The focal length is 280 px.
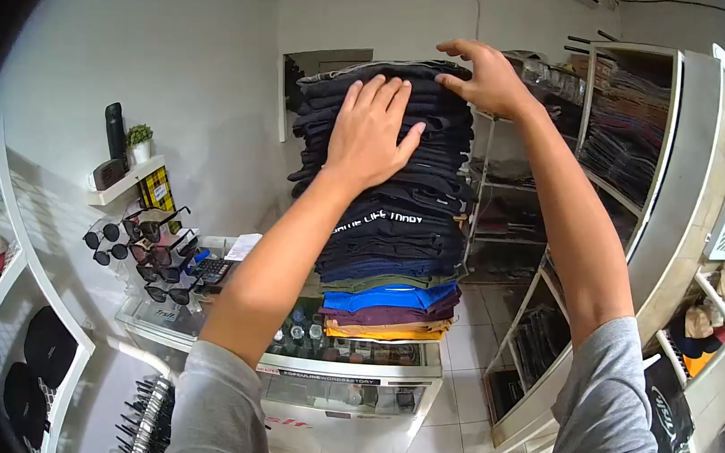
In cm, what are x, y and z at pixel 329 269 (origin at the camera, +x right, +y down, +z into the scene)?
(-5.9, 7.5, 48.0)

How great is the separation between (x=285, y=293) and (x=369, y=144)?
0.187 metres

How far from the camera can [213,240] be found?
37.31 inches

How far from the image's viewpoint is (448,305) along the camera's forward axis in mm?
505

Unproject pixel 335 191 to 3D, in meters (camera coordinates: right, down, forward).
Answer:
(-0.030, -0.039, 0.308)

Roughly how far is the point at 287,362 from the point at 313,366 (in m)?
0.061

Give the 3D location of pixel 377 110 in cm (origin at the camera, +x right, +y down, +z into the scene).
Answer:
(1.5, -13.8, 30.7)

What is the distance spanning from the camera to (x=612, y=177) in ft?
1.808

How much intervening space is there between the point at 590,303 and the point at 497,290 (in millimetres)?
2290

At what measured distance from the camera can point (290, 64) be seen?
1.878 meters

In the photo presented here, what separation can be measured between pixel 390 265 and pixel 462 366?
4.933 feet

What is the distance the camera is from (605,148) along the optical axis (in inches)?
23.32

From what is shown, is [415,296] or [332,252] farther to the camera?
[415,296]

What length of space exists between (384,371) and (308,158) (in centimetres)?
44.6

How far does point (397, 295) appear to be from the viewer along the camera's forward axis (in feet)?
1.663

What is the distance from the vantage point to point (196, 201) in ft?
3.616

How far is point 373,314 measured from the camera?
51.8 centimetres

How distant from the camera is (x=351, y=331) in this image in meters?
0.566

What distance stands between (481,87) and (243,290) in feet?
1.160
